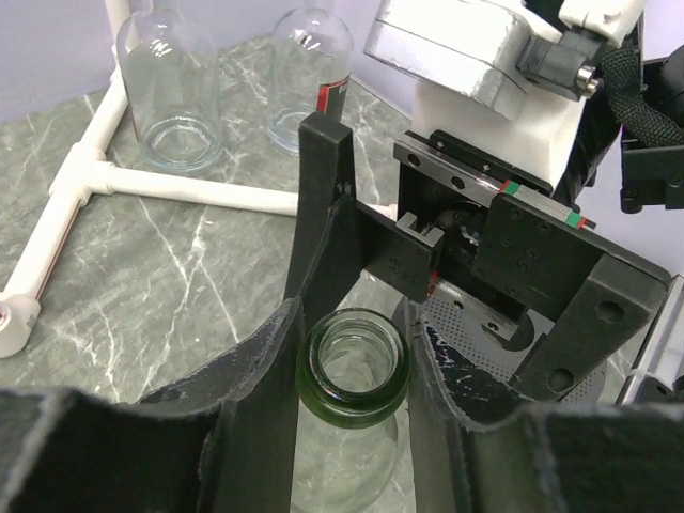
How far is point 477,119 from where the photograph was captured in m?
0.16

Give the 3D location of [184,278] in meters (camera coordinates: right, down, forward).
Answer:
(-0.154, 0.022, 0.468)

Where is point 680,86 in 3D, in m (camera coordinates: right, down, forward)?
(0.145, -0.073, 0.185)

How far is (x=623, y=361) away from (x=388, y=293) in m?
0.28

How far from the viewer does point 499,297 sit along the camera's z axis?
21.8cm

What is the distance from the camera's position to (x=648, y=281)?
0.439 ft

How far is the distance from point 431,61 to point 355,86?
2.046 feet

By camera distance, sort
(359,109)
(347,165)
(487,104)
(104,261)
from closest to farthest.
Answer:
(487,104)
(347,165)
(104,261)
(359,109)

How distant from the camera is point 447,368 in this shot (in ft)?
0.31

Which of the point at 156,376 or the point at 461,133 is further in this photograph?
the point at 156,376

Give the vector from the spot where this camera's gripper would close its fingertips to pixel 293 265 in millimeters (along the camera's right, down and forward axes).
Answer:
(-27, -14, 59)

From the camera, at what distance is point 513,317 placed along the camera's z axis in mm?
218

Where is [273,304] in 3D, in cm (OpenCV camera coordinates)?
(-6.7, 4.7, 46.6)

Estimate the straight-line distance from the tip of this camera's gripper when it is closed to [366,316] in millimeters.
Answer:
22

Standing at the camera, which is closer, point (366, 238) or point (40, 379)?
point (366, 238)

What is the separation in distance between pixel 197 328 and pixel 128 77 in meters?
0.25

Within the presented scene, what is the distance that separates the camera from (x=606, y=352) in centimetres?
14.5

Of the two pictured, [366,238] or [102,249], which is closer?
[366,238]

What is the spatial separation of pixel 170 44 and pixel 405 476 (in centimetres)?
49.3

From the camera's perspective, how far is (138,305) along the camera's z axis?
44.4cm

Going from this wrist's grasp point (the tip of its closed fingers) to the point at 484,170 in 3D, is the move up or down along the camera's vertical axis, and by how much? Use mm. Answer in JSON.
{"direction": "up", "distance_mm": 50}

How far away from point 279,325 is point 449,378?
0.158 feet

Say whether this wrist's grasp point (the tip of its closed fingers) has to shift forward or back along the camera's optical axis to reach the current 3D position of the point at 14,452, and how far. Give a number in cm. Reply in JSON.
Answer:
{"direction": "back", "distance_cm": 11.6}

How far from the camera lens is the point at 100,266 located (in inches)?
18.14

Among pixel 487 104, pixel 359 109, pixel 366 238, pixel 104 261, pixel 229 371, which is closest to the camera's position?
pixel 229 371

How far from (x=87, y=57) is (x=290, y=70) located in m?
0.26

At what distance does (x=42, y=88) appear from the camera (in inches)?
22.11
